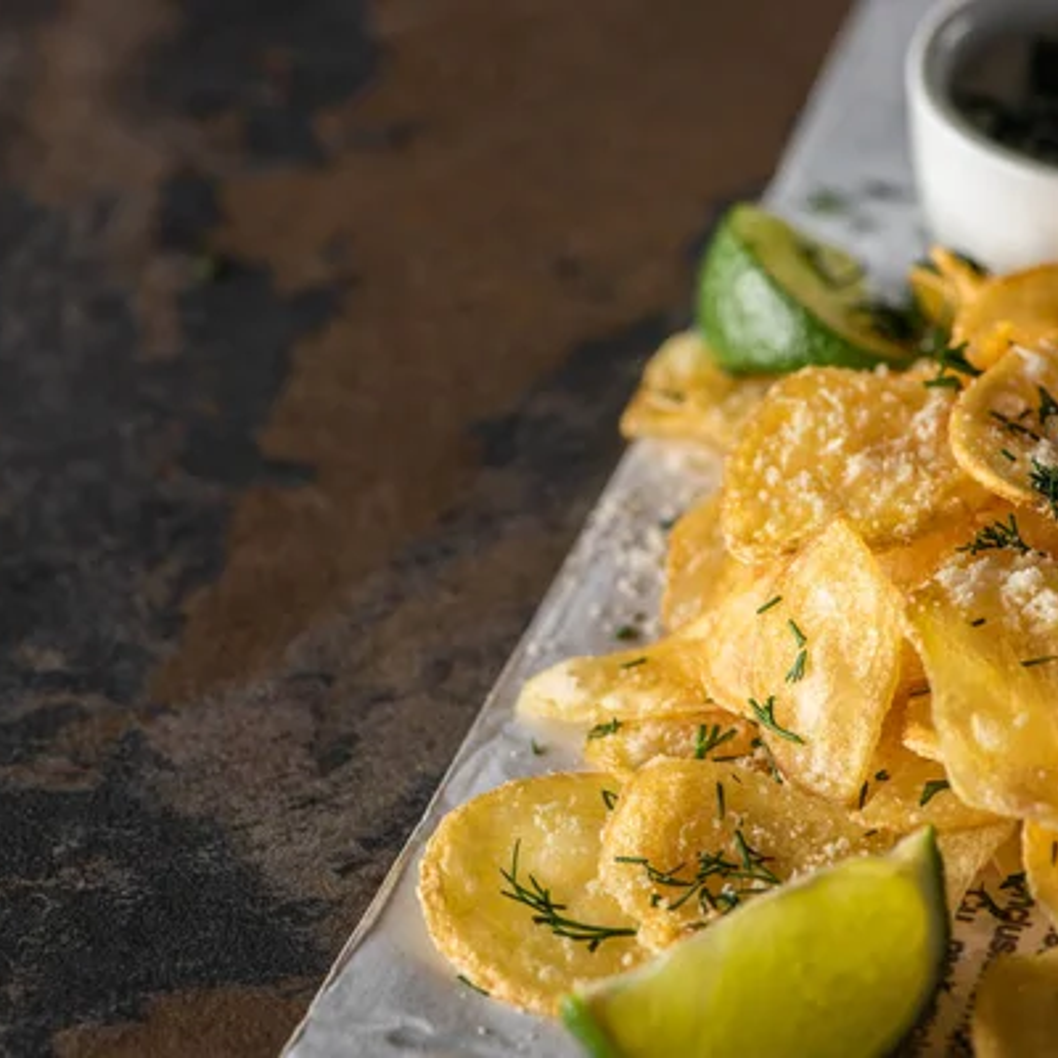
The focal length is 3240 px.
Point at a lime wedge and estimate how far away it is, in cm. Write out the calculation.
Pixel: (786, 300)
Edge pixels: (704, 260), (908, 361)
Apparent size = sqrt((908 - 704)^2 + (361 - 260)^2) = 228 px
Physical size: about 3.9 cm
Distance from the camera = focal length * physical size / apparent size = 3240 * 3.9 / 228 = 55.4 cm
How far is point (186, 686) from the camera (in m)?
0.53
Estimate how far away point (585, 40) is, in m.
0.70
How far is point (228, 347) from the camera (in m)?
0.61
